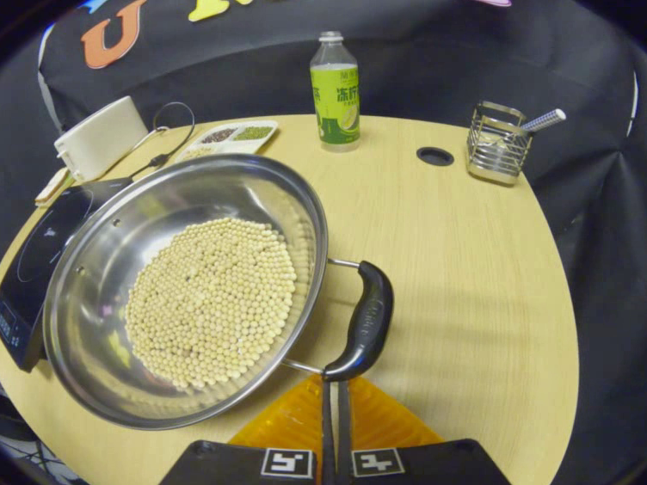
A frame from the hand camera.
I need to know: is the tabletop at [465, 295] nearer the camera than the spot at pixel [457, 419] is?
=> No
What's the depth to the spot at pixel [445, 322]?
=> 19.7 cm
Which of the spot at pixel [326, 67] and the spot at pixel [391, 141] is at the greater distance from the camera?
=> The spot at pixel [391, 141]
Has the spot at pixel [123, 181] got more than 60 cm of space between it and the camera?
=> No
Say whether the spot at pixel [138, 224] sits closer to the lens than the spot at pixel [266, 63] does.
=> Yes
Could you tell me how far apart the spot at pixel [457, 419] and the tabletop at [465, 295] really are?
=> 11.7 cm
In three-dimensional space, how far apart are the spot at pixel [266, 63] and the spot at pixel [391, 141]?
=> 40.3 cm
